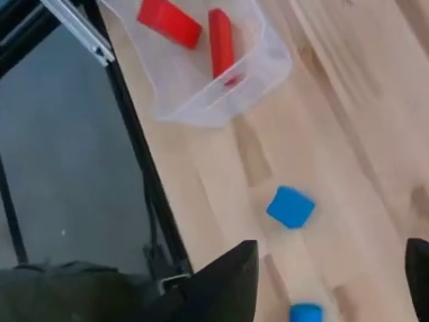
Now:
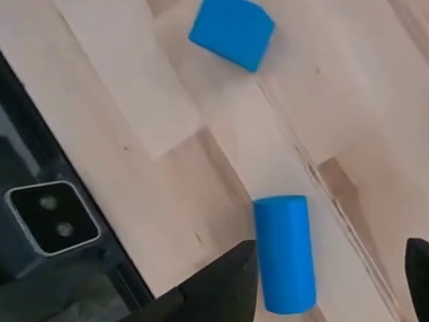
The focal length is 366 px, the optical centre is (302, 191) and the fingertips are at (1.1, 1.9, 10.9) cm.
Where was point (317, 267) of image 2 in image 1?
out of view
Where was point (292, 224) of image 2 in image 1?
out of view
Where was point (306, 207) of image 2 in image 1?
[321, 312]
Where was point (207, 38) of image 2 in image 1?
[276, 213]
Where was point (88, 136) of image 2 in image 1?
[202, 248]
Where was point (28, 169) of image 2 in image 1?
[167, 263]
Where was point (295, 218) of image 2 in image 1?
[314, 318]
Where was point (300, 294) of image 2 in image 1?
out of view
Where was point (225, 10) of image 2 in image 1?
[287, 199]
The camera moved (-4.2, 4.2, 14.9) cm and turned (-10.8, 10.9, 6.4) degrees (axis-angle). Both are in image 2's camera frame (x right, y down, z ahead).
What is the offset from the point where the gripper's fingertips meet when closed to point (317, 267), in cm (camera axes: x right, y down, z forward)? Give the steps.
Same point in image 1: out of view, so can't triangulate
Depth by eye ≈ 22.5 cm
Right of the camera = (x − centre x) × depth / focal length = (317 − 302) × 22.5 / 366 = 0.9 cm
Down from the camera = (y − centre y) × depth / focal length = (267 − 191) × 22.5 / 366 = 4.7 cm
Offset = (right, down, depth) − fingertips = (0.9, 4.7, 22.5) − (1.1, 1.9, 10.9) = (-0.2, 2.8, 11.6) cm
Between the fingers? no
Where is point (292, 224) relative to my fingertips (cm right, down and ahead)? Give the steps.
Same point in image 1: out of view, so can't triangulate
Depth by eye ≈ 19.5 cm
Right of the camera = (x − centre x) × depth / focal length = (292 − 302) × 19.5 / 366 = -0.5 cm
Down from the camera = (y − centre y) × depth / focal length = (224 − 191) × 19.5 / 366 = 1.8 cm
Offset = (right, down, depth) − fingertips = (-0.5, 1.8, 19.5) − (1.1, 1.9, 10.9) = (-1.6, -0.1, 8.6) cm
Between the fingers? no
